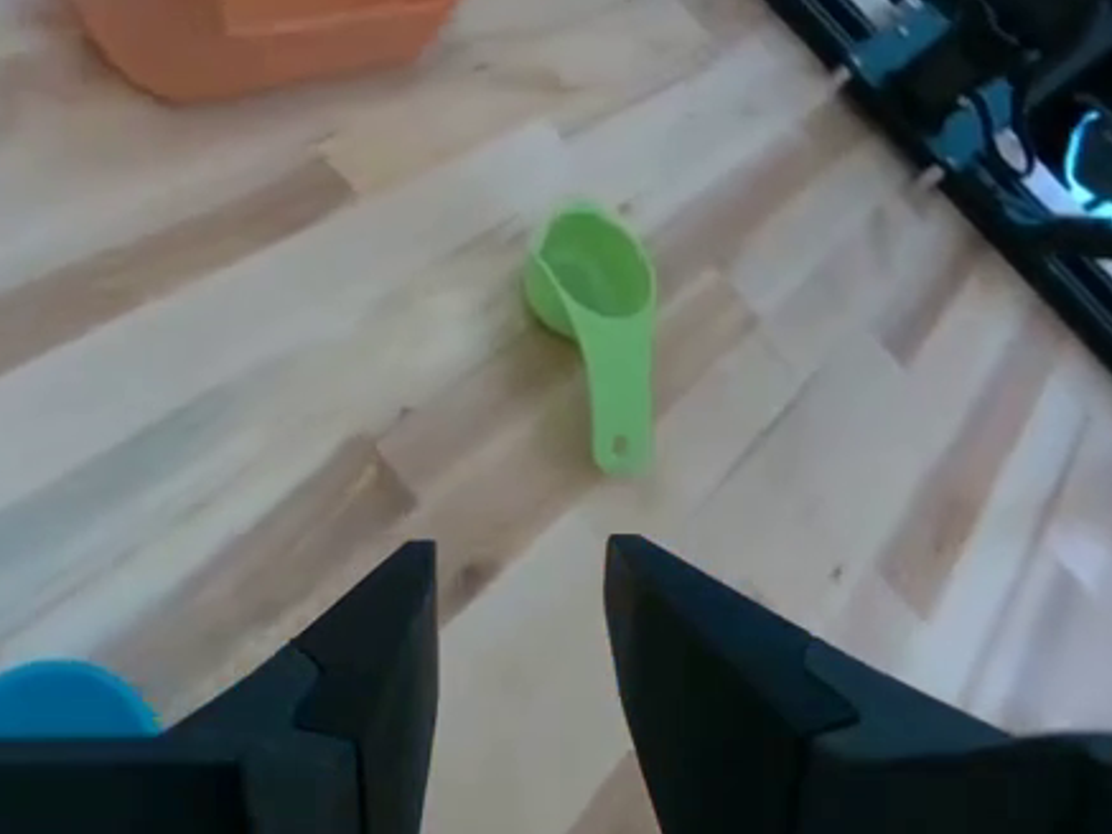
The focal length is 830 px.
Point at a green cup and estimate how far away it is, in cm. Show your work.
Location: (594, 280)
Edge pixels: (590, 204), (590, 433)
Apparent span = 433 - 204 = 229 px
Physical span ~ 11.9 cm
Distance = focal length * physical span / apparent span = 830 * 11.9 / 229 = 43.1 cm
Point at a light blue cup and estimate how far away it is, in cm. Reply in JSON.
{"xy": [49, 700], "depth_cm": 23.5}
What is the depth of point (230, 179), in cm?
37.9
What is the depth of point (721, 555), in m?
0.407
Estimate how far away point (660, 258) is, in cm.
48.8
